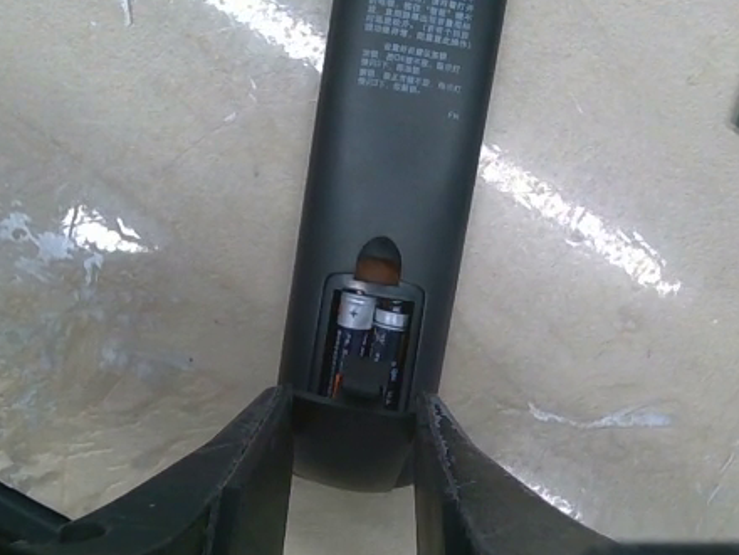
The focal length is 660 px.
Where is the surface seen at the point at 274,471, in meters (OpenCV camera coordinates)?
(-0.019, 0.040, 0.133)

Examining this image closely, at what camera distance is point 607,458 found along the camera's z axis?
20.1 centimetres

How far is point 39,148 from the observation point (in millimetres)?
193

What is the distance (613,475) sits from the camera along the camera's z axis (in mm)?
202

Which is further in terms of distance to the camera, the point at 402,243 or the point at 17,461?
the point at 17,461

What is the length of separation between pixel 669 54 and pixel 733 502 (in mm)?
141

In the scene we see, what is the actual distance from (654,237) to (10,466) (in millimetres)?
208

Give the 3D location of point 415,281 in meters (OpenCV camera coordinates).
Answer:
(0.013, 0.001, 0.178)

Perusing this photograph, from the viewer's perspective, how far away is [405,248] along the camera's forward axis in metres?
0.18

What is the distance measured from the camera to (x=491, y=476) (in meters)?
0.10

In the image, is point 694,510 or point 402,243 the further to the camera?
point 694,510

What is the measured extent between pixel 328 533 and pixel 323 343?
0.07m

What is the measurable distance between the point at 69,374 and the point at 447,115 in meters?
0.13

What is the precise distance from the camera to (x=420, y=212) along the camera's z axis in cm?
17.7

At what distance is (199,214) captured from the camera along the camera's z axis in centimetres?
19.4

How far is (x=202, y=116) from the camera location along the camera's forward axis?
192 millimetres

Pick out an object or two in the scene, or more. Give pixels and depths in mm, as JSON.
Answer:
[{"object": "black remote control", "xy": [400, 152], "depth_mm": 177}]
